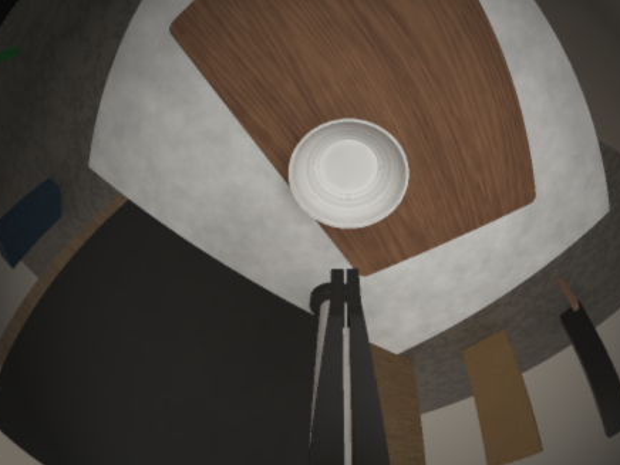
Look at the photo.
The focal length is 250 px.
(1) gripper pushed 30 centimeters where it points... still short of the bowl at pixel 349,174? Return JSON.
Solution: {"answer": false}
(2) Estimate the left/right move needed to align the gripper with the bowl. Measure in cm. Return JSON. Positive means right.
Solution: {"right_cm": 0.8}
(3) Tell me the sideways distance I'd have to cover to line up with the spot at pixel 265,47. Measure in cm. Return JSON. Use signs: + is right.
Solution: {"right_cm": -8.2}
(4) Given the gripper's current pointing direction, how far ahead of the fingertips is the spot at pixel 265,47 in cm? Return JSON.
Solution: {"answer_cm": 20.5}
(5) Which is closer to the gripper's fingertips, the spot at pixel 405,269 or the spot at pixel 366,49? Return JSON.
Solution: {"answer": "spot at pixel 366,49"}
